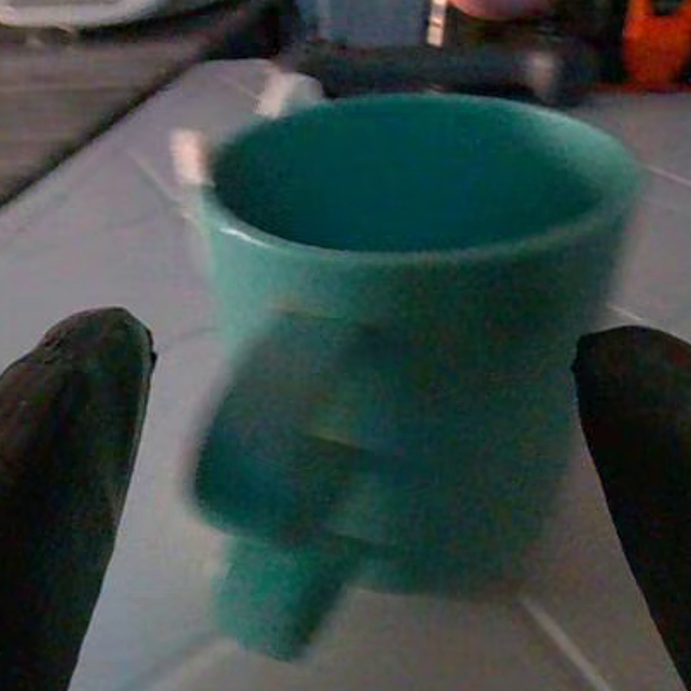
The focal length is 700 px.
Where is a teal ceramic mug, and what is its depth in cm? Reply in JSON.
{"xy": [413, 267], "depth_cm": 9.6}
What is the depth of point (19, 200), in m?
0.37
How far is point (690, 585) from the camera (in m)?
0.07
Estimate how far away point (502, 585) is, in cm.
15.4
